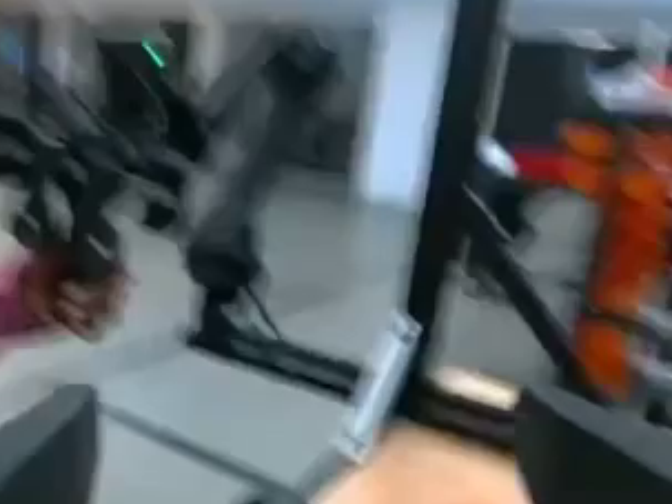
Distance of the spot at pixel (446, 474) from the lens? About 64cm
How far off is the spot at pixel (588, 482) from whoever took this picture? About 9cm
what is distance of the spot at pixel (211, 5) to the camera About 445cm
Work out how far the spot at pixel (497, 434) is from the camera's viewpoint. About 70cm
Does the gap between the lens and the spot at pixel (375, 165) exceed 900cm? Nope
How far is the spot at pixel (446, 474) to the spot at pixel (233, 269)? About 31cm
